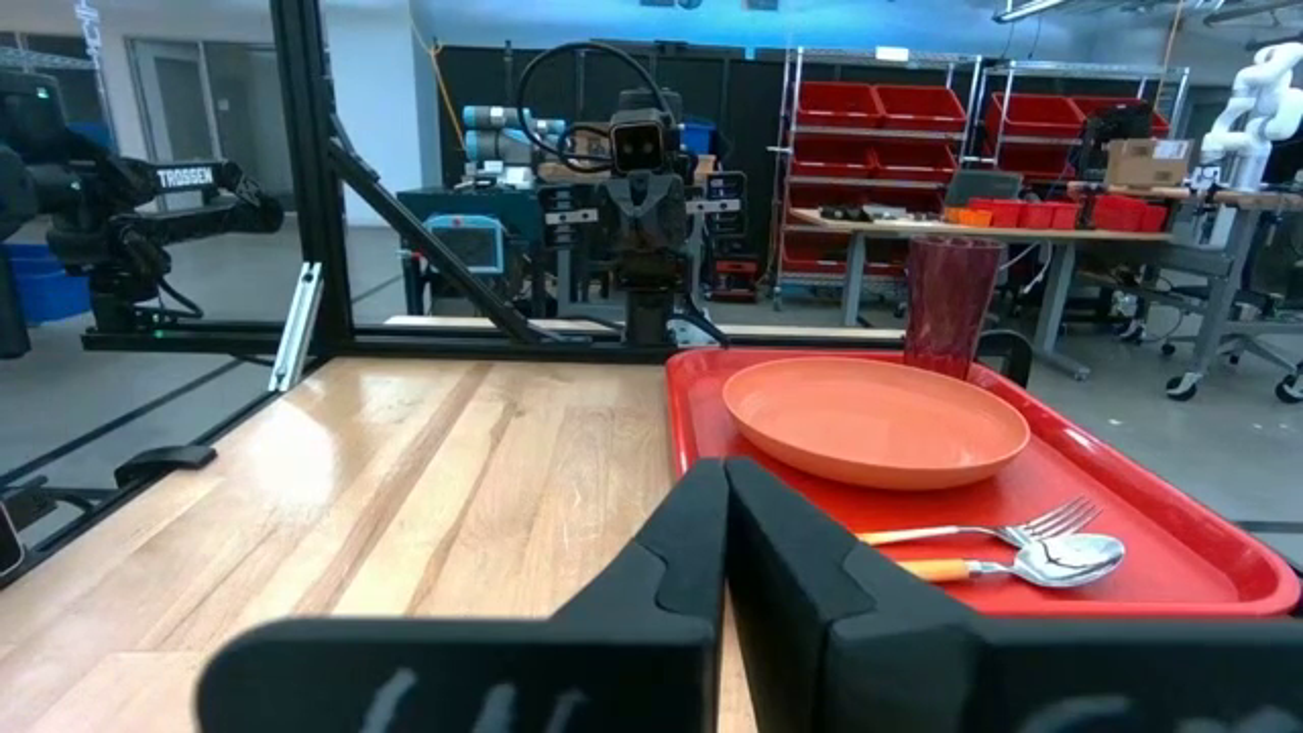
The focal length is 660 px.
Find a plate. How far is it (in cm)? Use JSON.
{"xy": [876, 424], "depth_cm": 58.7}
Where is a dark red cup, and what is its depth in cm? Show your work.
Position in the image: (951, 265)
Opposite edges: (908, 296), (984, 311)
Apparent span = √((984 - 908)² + (311 - 296)²) = 77 px
Real span ≈ 7.2 cm
Distance from the camera = focal length × real span / apparent span = 660 × 7.2 / 77 = 61.7 cm
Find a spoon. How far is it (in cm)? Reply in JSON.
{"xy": [1065, 560], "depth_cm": 37.7}
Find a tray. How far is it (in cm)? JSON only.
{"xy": [1202, 571], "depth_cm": 39.6}
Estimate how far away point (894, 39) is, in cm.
434.4
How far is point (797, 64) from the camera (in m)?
3.977
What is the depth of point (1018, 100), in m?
3.896
